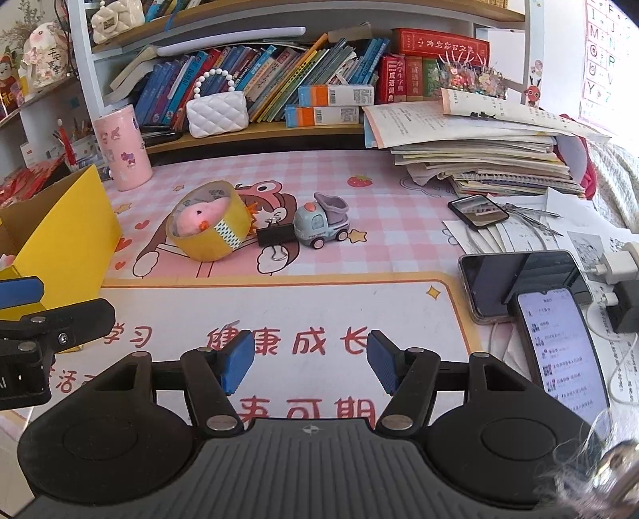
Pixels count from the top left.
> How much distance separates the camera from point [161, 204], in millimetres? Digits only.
440
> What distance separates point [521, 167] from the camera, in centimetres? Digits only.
33.1
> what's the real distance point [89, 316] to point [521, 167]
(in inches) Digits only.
19.3
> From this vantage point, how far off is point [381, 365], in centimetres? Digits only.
10.9
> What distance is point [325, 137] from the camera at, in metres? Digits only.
0.561
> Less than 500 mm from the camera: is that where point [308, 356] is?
yes
